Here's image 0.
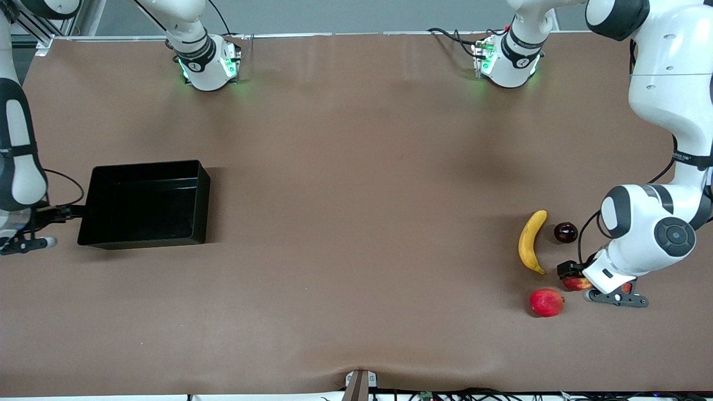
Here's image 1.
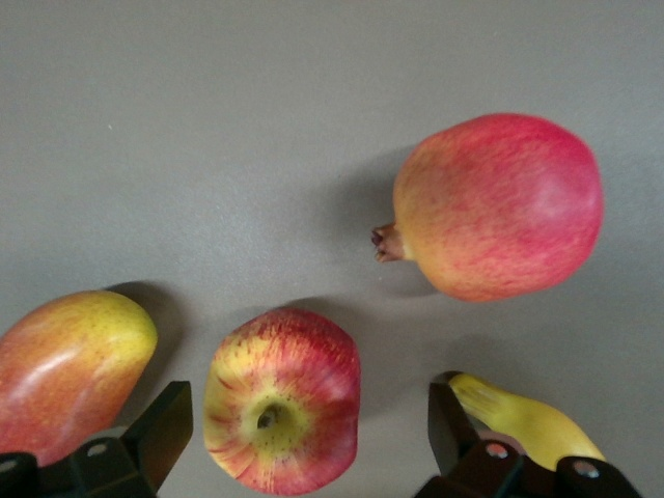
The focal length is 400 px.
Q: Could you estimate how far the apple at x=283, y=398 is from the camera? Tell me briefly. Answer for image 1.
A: It's 5.9 in away.
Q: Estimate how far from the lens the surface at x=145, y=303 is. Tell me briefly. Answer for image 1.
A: 8.5 in from the camera.
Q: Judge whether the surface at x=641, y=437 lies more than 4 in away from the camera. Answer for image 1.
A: Yes.
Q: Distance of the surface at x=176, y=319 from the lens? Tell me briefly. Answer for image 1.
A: About 8.5 in.
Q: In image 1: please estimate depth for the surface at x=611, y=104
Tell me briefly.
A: 7.6 in from the camera.
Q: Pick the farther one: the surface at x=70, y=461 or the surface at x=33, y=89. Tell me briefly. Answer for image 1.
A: The surface at x=33, y=89, I'd say.
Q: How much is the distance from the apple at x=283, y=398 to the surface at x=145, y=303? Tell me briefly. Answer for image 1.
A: The distance is about 4.3 in.
